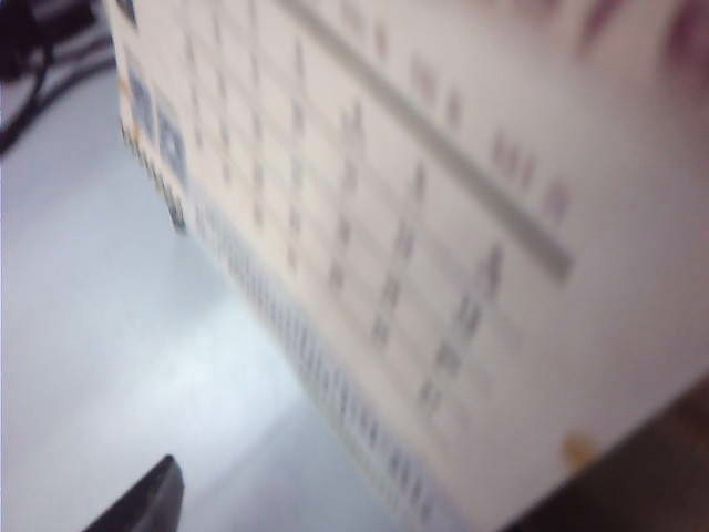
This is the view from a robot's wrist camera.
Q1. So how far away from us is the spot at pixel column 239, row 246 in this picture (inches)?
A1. Its depth is about 4.8 inches.

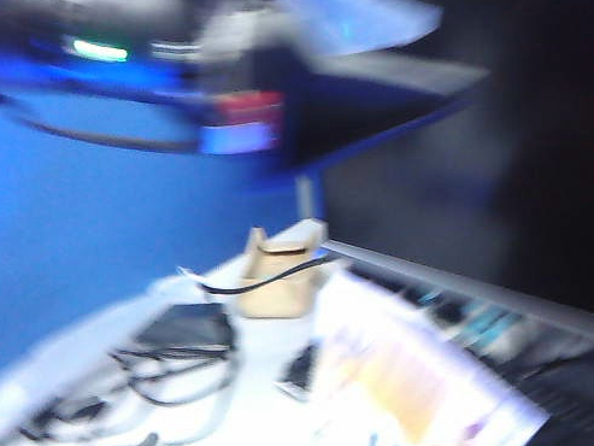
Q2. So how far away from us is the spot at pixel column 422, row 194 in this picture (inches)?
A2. Its depth is about 17.5 inches.

